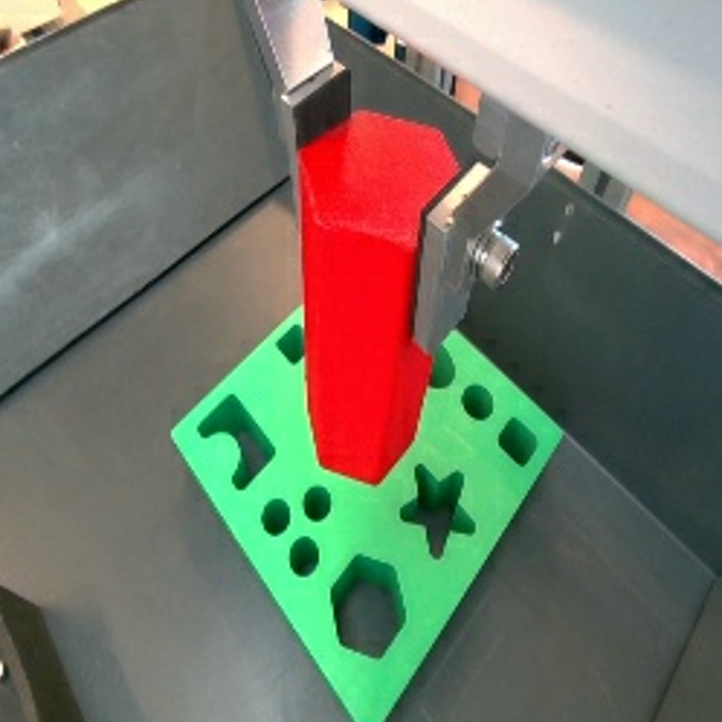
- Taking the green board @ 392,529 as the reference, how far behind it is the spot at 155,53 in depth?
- Approximately 130 millimetres.
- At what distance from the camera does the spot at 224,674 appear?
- Approximately 337 millimetres.
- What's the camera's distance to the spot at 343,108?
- Approximately 142 millimetres.
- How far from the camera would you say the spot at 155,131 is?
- Approximately 487 millimetres.
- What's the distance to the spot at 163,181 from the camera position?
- Approximately 501 millimetres.
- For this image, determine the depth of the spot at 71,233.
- Approximately 456 millimetres.
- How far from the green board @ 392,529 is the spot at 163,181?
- Approximately 384 millimetres.
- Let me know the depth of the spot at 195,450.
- Approximately 366 millimetres.
